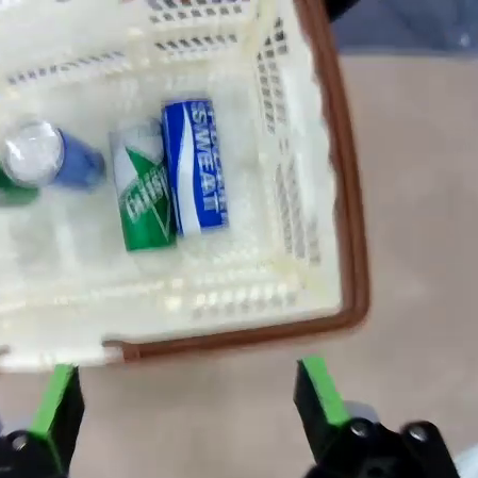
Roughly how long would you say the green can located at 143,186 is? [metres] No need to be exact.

close to 0.12 m

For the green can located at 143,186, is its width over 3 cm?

yes

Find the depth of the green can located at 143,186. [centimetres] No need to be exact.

Around 35 cm.

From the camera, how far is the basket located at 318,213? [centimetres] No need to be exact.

23 cm or so.

